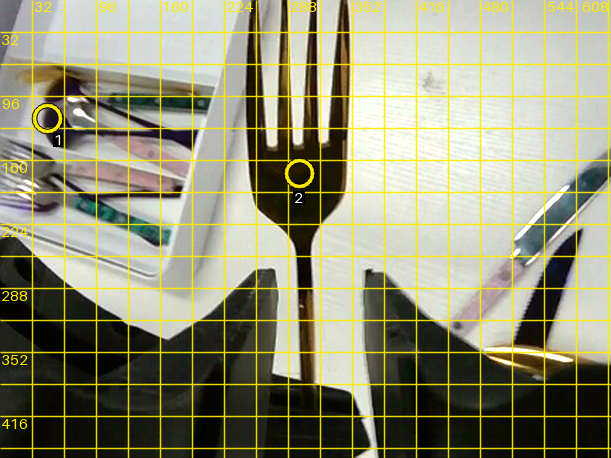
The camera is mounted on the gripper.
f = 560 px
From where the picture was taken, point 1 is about 0.54m away.
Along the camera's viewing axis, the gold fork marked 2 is 0.14m out.
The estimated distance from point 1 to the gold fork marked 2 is 0.49m.
